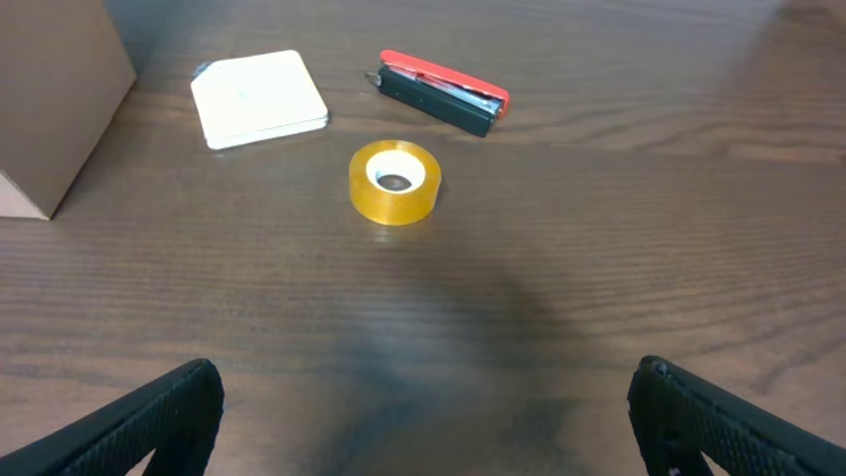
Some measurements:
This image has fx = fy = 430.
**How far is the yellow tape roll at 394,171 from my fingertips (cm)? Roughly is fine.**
19cm

